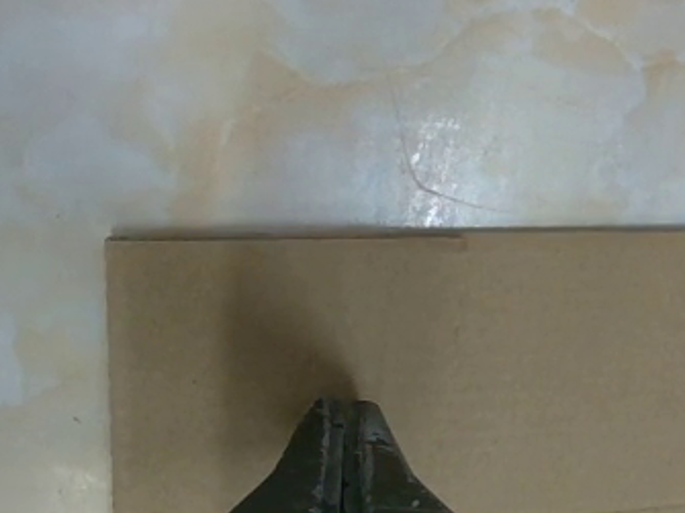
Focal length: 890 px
At what distance from the camera does the point at (583, 452) appear? 16.8 cm
Find the difference in distance from the camera, the point at (225, 491) versus the point at (109, 117). 2.3 cm
What's the z-distance of the point at (448, 150) from the camera? 14.2 cm
What distance separates the point at (620, 86) from the camera? 14.7 cm
